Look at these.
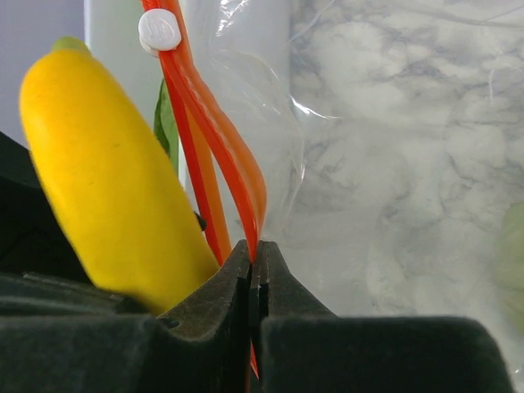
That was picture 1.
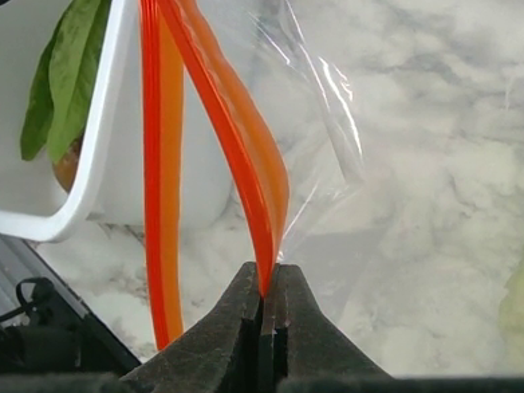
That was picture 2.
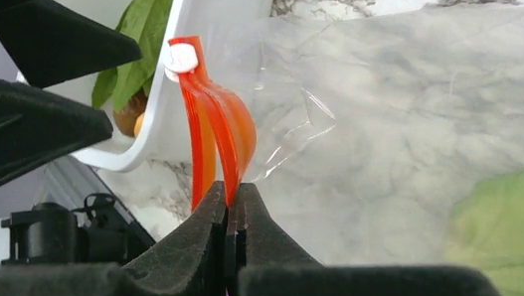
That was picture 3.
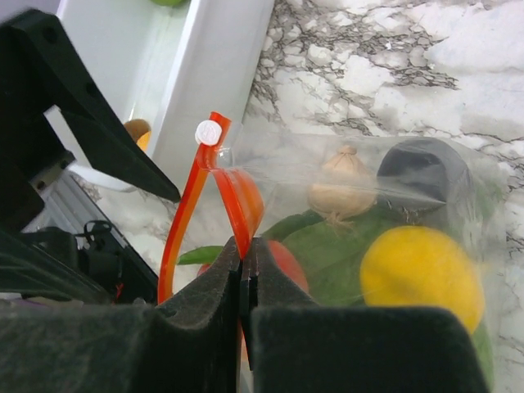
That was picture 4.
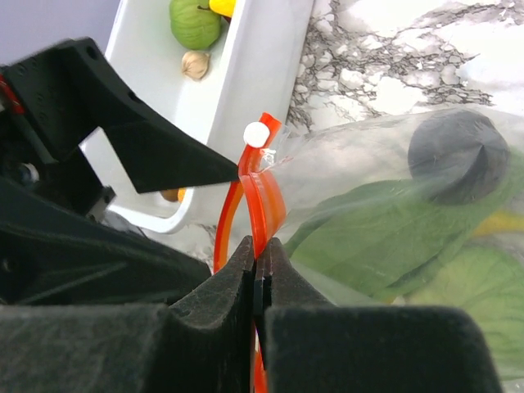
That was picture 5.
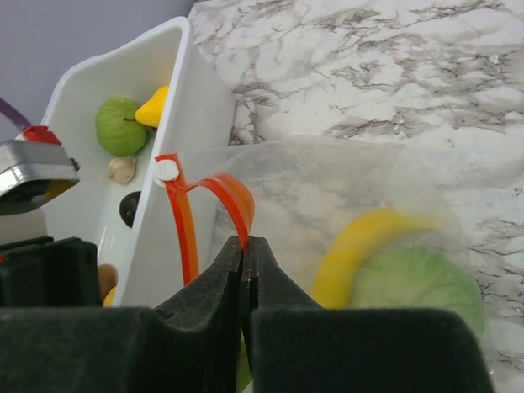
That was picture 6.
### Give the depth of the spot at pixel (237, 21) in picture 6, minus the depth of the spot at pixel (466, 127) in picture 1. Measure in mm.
379 mm.

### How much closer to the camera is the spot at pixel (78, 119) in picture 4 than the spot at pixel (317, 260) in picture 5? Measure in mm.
69 mm.

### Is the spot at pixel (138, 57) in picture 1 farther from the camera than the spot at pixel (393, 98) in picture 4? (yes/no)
Yes.

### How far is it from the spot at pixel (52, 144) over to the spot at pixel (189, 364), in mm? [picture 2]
499 mm.

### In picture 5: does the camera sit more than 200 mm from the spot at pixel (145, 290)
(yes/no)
No.

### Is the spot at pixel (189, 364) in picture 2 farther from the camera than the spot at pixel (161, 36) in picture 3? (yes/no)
No.

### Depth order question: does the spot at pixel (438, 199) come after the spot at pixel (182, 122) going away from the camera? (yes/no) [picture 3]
No.

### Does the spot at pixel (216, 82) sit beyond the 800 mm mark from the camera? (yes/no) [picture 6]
No.

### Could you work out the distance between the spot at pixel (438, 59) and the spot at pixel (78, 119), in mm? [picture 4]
331 mm.

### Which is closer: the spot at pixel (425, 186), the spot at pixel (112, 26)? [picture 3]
The spot at pixel (425, 186).

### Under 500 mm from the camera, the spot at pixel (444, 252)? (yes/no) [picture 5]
Yes.

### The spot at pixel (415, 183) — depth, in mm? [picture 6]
379 mm.

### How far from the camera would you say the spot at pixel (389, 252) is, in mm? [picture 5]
271 mm.

